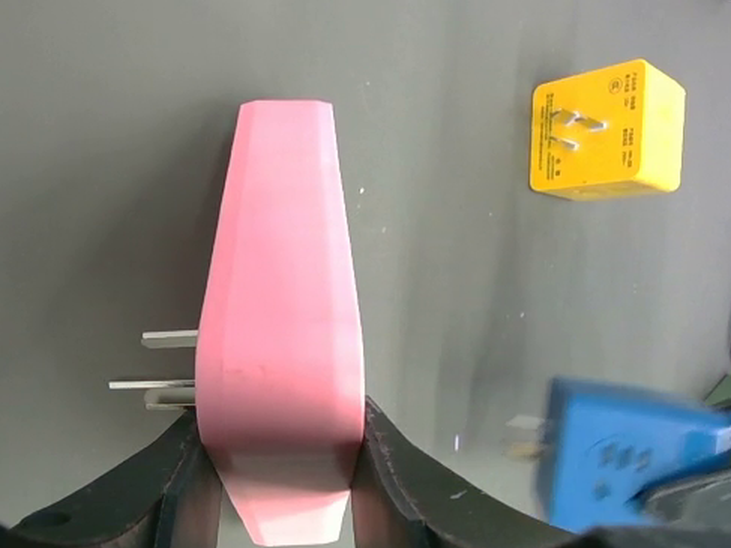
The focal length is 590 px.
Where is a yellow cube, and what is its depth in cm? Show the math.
Position in the image: (608, 123)
Opposite edges: (532, 129), (682, 129)
Size in pixels = 682 - 532 = 150 px
Real size ~ 7.8 cm
Depth = focal length * real size / size in pixels = 590 * 7.8 / 150 = 30.7 cm
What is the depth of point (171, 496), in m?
0.086
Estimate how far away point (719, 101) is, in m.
0.535
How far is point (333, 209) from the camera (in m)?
0.127
